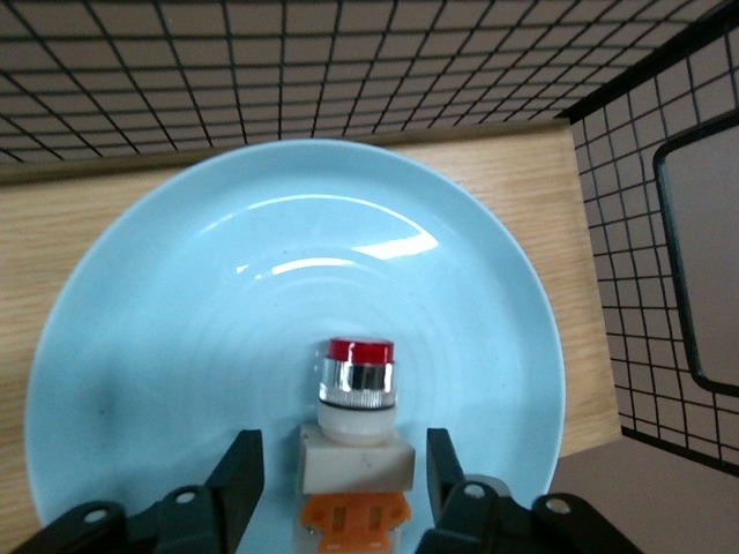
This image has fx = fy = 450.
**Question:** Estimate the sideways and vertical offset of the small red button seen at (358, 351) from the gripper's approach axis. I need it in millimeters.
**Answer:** Right 5mm; up 34mm

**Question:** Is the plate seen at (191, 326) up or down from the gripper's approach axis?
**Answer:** Up

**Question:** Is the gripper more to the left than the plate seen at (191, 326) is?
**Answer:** No

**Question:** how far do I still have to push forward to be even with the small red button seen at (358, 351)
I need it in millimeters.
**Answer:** 14mm

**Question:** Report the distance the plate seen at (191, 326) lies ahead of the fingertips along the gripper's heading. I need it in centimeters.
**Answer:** 2.5cm

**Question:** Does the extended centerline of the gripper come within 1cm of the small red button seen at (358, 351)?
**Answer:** No

